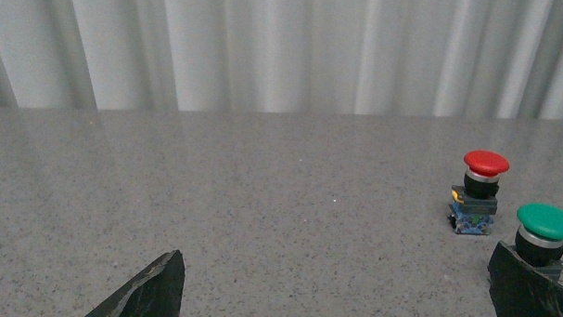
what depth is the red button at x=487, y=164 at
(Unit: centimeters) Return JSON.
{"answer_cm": 32.9}

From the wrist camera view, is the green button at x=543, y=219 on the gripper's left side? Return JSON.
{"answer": false}

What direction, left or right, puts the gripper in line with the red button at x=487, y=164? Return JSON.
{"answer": "right"}

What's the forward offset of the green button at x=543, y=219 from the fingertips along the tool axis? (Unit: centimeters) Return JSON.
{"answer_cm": 13.2}

